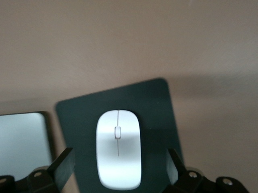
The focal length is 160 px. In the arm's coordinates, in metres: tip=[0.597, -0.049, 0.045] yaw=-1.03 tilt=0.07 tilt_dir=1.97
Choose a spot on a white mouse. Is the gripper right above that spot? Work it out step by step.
White mouse: pixel (118, 148)
Spot straight below the gripper: (123, 144)
Error right in the image ≈ -0.008 m
Error up in the image ≈ -0.005 m
Image right, in the arm's axes = (cos(yaw), sin(yaw)) = (cos(-1.03), sin(-1.03)) = (0.515, -0.857)
Image up, in the arm's axes = (-sin(yaw), cos(yaw)) = (0.857, 0.515)
Move = error right · image right + error up · image up = -0.008 · (0.515, -0.857) + (-0.005) · (0.857, 0.515) = (-0.008, 0.004) m
Goal = tip + move = (0.597, -0.049) + (-0.008, 0.004) = (0.589, -0.045) m
Length of the move = √((-0.008)² + 0.004²) = 0.009 m
Lined up (within 0.02 m)? 0.009 < 0.02, so yes
